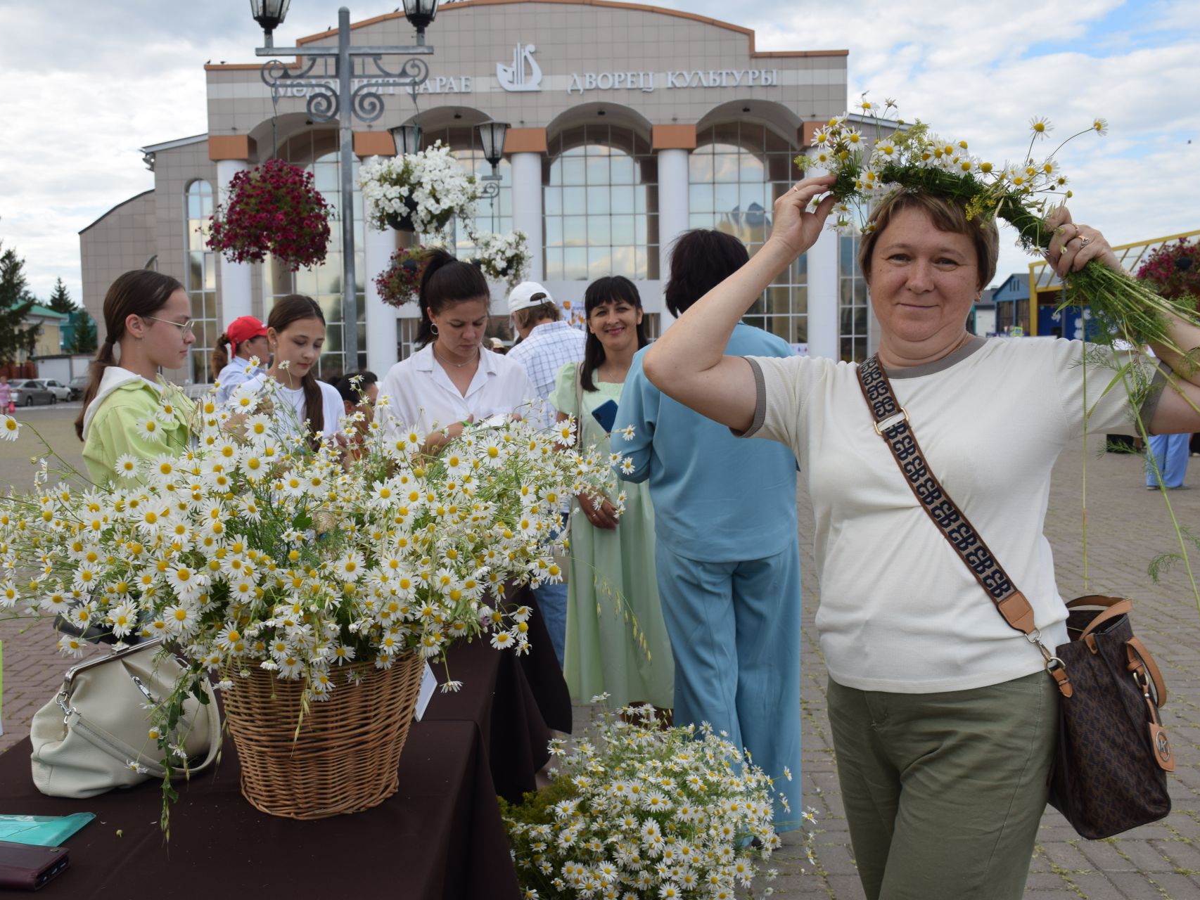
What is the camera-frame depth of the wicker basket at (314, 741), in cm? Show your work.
Opposite edges: (221, 695), (418, 695)
True size across the view ≈ 35.4 cm
Size in pixels = 418 - 221 = 197 px
Focal length ≈ 1010 px
Depth = focal length · true size / size in pixels = 1010 · 35.4 / 197 = 181.5 cm
